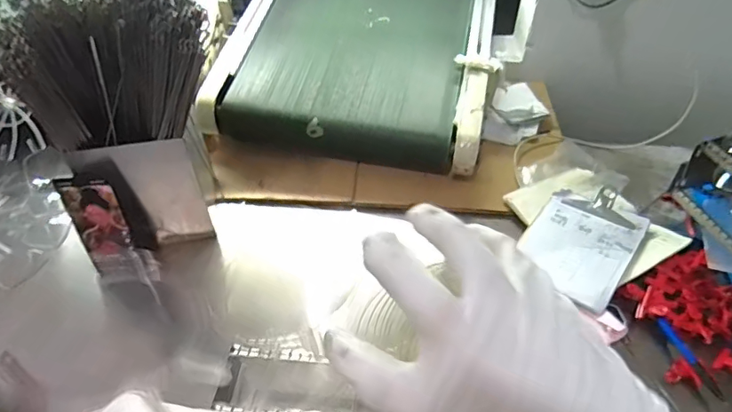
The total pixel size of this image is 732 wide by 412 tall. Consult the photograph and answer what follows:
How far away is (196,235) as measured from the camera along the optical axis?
0.733 meters

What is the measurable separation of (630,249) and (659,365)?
0.173 meters

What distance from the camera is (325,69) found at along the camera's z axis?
92.8cm

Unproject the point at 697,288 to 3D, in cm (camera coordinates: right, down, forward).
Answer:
(46.9, 11.6, 69.5)

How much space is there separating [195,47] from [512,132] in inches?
24.19

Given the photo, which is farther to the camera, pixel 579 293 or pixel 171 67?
pixel 579 293

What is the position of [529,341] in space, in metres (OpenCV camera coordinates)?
(0.066, 0.055, 0.200)

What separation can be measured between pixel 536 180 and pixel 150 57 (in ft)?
2.093

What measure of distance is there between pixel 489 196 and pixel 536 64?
0.437 metres

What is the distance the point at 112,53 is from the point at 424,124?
1.528 ft

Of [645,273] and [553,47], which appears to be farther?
[553,47]

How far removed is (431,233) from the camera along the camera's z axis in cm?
23.5

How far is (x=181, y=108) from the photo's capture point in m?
0.635

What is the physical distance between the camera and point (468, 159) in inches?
32.66

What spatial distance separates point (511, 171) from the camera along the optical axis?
0.891 metres

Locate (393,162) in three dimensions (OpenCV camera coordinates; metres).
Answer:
(0.049, -0.077, 0.888)

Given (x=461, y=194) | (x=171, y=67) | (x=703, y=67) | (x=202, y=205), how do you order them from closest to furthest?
(x=171, y=67), (x=202, y=205), (x=461, y=194), (x=703, y=67)

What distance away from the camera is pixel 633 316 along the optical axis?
0.684 meters

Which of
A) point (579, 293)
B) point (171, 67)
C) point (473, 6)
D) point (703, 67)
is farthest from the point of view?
point (703, 67)

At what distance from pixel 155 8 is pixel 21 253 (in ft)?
1.450

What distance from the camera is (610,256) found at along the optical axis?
28.65 inches

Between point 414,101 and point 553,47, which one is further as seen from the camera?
point 553,47

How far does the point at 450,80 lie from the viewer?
0.906 metres
